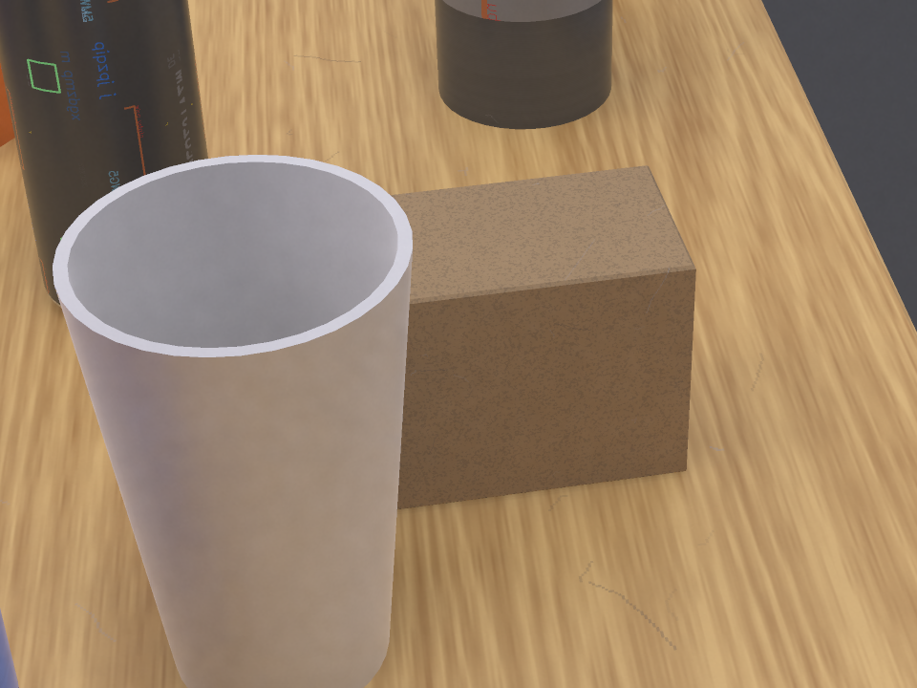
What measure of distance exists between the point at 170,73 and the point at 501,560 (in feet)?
0.530

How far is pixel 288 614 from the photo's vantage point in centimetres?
42.0

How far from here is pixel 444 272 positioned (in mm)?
470

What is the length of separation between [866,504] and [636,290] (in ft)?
0.281

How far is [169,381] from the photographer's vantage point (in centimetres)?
37.4

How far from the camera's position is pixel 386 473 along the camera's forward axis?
1.364 feet

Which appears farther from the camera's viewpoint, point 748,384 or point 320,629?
point 748,384

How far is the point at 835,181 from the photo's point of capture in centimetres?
61.9

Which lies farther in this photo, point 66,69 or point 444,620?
point 66,69

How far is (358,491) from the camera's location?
1.336 feet

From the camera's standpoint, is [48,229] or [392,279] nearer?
[392,279]

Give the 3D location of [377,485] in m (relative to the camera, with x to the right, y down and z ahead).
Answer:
(-0.017, 0.030, 0.413)

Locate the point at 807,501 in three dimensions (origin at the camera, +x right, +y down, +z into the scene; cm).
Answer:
(8.9, 4.0, 49.8)

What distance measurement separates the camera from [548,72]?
0.639 metres

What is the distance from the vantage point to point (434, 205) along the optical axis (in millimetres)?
494

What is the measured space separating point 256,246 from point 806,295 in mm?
200

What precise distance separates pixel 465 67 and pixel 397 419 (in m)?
0.257

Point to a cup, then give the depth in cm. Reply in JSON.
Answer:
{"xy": [254, 428], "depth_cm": 38.1}
